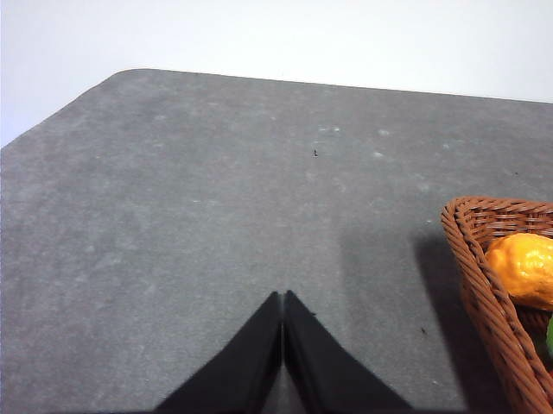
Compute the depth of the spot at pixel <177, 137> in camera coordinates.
49.3 centimeters.

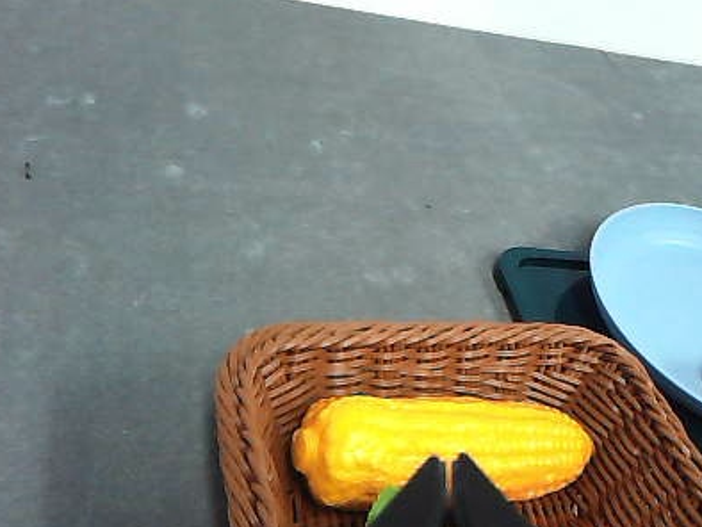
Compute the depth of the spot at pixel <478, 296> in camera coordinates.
49.0 centimeters.

